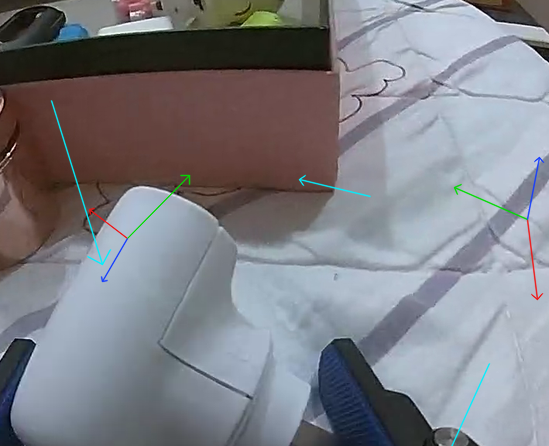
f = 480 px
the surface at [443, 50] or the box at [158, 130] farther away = the surface at [443, 50]
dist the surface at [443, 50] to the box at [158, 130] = 162 millimetres
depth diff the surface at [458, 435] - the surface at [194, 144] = -76 millimetres
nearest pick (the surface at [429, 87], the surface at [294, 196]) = the surface at [294, 196]
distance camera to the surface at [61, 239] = 153 millimetres
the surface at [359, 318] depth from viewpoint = 126 millimetres
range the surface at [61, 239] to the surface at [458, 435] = 136 millimetres
